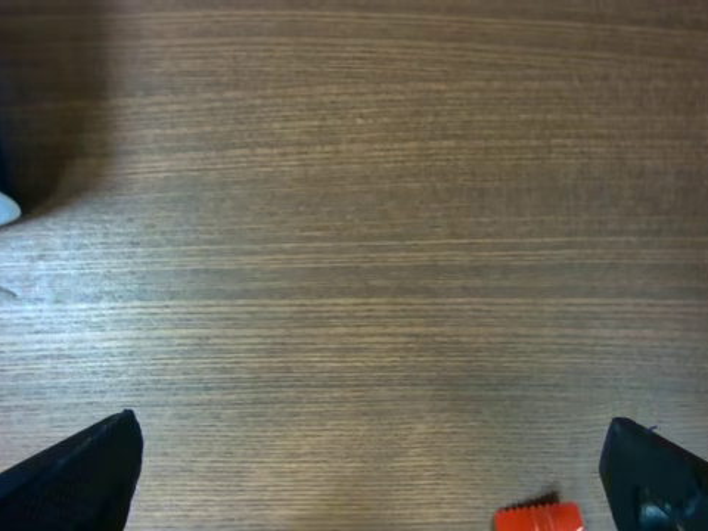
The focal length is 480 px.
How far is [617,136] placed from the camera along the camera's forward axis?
20.9 cm

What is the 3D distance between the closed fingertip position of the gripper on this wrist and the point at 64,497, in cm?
5.2

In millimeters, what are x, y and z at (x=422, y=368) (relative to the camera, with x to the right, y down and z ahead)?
(30, 44, 205)

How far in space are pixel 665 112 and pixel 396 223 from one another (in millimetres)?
133

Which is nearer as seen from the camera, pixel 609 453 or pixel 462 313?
pixel 609 453

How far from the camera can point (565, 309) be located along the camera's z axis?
20.4cm

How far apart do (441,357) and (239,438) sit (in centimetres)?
9.3

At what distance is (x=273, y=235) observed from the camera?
0.211 m

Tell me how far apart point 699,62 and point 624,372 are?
14.5cm

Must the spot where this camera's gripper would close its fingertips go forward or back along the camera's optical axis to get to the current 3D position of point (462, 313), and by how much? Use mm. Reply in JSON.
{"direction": "forward", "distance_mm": 111}

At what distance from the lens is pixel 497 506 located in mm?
199

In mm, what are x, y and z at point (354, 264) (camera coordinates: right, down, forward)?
(1, 0, 209)

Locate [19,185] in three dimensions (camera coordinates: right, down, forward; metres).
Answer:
(-0.149, -0.036, 0.217)

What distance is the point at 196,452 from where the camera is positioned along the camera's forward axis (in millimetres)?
205

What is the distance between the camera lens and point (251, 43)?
0.219 meters

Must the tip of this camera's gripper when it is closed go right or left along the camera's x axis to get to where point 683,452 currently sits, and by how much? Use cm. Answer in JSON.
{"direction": "right", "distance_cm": 4.9}

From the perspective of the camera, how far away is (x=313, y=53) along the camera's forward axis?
0.713 feet

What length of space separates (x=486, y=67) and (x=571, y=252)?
9.2 cm

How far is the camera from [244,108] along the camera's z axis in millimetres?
216

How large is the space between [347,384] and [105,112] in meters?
0.163

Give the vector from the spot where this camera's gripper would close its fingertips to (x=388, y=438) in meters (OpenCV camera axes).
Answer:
(0.012, 0.039, 0.108)

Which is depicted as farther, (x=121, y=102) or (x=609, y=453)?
(x=121, y=102)

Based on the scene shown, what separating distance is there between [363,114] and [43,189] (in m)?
0.147

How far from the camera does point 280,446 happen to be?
0.670 ft

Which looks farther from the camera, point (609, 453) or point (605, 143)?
point (605, 143)
